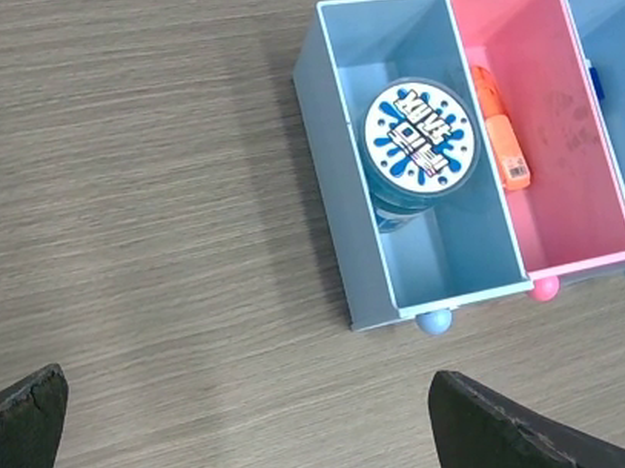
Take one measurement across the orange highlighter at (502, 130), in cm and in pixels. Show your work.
Real span ≈ 8.4 cm
Opposite edges: (484, 68), (519, 189)
Span in the image = √((519 - 484)² + (189 - 68)²) = 126 px
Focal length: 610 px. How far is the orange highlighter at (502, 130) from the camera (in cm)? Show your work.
Distance = focal length × real span / span in the image = 610 × 8.4 / 126 = 40.7 cm
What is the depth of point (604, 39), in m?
0.395
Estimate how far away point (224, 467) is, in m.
0.330
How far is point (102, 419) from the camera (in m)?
0.320
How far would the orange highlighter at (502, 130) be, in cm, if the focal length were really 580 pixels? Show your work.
Distance = focal length × real span / span in the image = 580 × 8.4 / 126 = 38.7 cm
